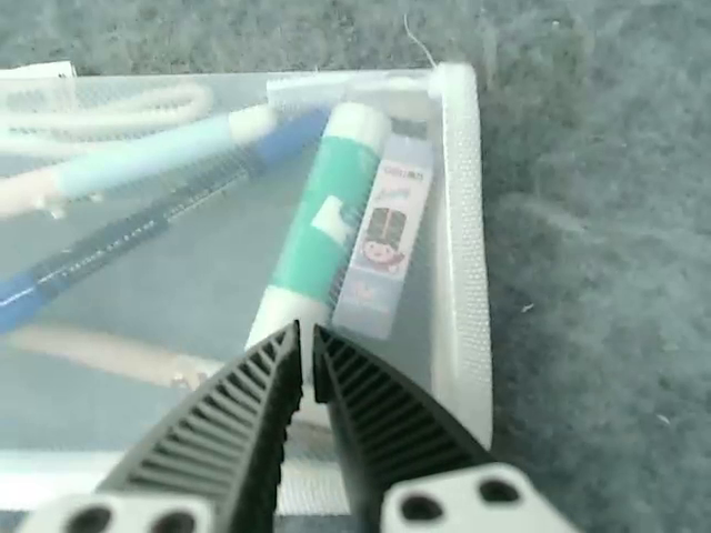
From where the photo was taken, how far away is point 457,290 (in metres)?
0.143

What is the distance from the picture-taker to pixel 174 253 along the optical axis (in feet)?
0.541

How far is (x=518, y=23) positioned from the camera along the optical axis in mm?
177

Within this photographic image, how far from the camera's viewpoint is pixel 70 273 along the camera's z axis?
163 mm

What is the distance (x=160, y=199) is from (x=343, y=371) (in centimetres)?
9.4

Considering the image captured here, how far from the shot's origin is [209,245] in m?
0.165

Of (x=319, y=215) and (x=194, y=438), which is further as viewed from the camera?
(x=319, y=215)

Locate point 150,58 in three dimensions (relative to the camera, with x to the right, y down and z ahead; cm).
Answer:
(-7.4, -7.7, 18.3)

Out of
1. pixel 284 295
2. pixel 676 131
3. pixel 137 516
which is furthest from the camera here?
pixel 676 131

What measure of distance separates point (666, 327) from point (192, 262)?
14.9 centimetres

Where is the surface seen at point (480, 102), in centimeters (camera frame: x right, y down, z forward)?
(4.3, -5.7, 17.2)

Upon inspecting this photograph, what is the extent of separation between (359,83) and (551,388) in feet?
0.379

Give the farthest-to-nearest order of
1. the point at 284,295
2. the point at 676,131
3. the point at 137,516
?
the point at 676,131 > the point at 284,295 > the point at 137,516

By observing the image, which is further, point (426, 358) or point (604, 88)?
point (604, 88)

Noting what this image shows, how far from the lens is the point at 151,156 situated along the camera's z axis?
0.167 m

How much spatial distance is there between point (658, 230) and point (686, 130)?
0.120 ft

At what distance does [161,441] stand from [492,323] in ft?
0.337

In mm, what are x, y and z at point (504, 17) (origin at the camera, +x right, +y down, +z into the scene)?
(52, -87, 174)

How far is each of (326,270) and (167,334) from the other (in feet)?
0.186

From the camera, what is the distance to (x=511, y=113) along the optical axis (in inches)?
6.72

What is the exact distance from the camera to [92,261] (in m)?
0.164

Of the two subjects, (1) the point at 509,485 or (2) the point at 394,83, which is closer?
(1) the point at 509,485

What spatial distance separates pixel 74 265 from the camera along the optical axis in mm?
163
